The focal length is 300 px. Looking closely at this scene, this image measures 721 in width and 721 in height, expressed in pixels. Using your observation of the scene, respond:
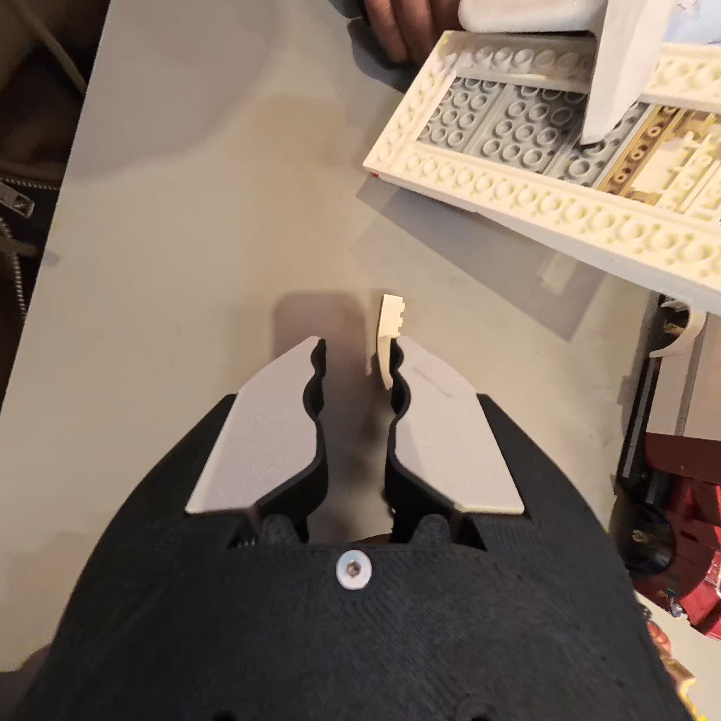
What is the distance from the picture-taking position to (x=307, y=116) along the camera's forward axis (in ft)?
0.57

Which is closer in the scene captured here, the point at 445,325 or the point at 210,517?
the point at 210,517

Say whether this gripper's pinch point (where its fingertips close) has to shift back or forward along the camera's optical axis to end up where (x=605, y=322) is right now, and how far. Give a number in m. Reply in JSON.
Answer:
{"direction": "forward", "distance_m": 0.022}

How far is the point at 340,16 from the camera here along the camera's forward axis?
0.18m

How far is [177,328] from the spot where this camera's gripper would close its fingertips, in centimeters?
9.6

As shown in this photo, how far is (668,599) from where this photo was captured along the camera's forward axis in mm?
125

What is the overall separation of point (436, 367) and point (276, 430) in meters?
0.06

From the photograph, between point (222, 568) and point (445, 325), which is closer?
point (222, 568)

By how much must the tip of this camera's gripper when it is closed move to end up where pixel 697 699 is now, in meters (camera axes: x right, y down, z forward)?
(0.162, 0.170, 0.000)

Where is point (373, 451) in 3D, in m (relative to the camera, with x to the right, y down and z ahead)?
(0.007, 0.046, 0.154)

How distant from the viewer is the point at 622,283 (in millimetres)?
169

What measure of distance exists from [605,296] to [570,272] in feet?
0.08

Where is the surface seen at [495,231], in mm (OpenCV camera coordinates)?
(76, -72, 170)

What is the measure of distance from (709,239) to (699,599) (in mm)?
135

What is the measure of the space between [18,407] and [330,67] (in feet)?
0.82

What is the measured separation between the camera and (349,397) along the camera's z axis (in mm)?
157

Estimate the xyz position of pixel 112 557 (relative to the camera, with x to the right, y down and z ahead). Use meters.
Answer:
(-0.045, 0.036, 0.055)

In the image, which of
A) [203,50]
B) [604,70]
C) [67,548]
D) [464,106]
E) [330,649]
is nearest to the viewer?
[330,649]

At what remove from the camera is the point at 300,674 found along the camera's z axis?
0.130 feet

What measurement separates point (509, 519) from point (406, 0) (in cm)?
20.4

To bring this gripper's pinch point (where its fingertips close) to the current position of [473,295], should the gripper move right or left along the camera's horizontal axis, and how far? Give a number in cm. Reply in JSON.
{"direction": "right", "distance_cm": 6.3}

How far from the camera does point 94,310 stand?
0.16 metres

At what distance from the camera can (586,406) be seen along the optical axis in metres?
0.16

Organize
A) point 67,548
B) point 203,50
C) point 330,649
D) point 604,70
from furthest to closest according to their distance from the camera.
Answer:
1. point 203,50
2. point 67,548
3. point 604,70
4. point 330,649

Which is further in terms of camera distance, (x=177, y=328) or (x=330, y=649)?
(x=177, y=328)

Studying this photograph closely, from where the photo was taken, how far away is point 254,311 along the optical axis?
0.16 meters

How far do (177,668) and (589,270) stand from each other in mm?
220
